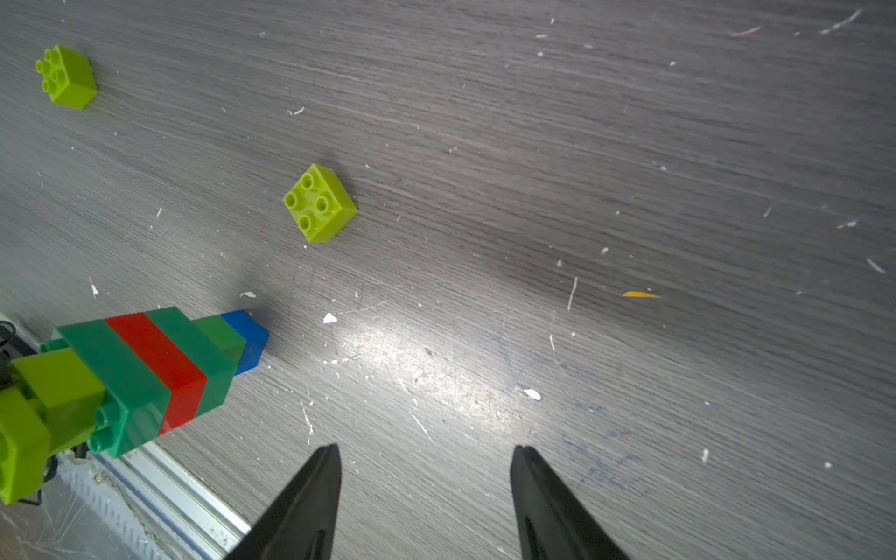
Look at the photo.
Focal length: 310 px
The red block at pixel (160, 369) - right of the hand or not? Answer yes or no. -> No
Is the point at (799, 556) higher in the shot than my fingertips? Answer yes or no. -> No
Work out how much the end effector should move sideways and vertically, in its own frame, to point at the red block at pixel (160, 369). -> Left 0.149 meters, down 0.028 meters
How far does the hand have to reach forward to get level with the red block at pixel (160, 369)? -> 0.069 meters
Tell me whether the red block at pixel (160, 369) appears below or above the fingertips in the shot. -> Above
